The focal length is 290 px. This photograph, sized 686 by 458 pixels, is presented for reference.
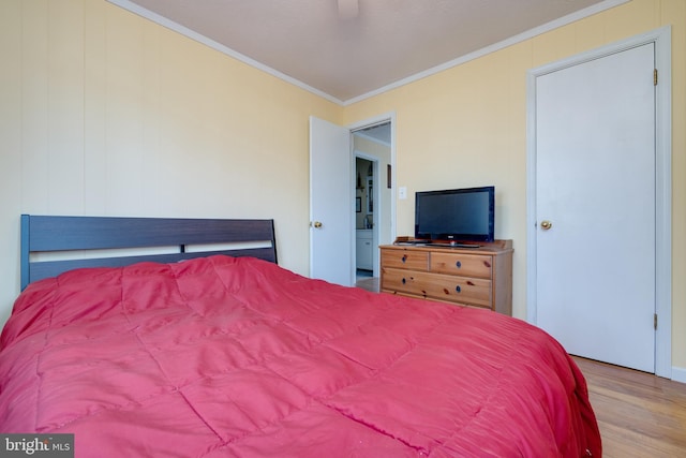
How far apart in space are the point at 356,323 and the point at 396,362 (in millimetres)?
343

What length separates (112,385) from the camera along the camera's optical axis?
723 mm

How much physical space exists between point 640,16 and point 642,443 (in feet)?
8.36

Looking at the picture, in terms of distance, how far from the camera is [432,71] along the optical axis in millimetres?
2893

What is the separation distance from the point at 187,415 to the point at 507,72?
3.07m

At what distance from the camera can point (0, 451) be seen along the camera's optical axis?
1.89 ft

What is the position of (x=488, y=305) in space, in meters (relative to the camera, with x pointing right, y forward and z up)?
(1.04, 2.09, -0.55)

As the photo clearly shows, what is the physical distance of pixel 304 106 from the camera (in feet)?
10.7

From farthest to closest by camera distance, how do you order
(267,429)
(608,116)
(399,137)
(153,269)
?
(399,137) → (608,116) → (153,269) → (267,429)

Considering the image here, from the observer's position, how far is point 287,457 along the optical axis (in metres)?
0.49

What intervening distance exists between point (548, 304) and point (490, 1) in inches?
89.4

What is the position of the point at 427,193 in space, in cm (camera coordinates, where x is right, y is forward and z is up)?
(78, 270, 33)

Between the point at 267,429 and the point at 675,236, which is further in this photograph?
the point at 675,236

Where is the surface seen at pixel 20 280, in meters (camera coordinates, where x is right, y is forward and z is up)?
(-1.81, 1.63, -0.29)

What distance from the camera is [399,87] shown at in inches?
125

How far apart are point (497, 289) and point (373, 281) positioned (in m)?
3.04

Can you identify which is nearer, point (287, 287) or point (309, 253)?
point (287, 287)

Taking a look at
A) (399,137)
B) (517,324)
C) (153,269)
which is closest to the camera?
(517,324)

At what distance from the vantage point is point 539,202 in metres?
2.33

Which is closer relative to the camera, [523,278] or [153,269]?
[153,269]

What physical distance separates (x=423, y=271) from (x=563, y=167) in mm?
1328

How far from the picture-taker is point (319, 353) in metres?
0.92

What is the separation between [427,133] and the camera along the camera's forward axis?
297cm
